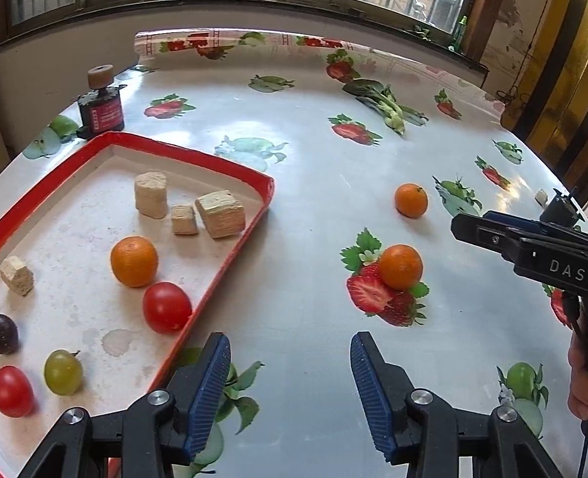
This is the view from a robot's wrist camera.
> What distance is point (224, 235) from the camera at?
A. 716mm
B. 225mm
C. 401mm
B. 225mm
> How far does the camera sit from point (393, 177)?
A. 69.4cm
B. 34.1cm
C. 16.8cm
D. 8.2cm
B. 34.1cm
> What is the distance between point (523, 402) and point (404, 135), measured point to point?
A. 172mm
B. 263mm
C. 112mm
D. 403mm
D. 403mm
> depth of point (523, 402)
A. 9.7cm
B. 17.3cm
B. 17.3cm
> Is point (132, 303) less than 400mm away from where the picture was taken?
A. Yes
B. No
A. Yes
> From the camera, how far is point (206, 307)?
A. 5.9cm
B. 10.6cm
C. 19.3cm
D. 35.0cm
C. 19.3cm
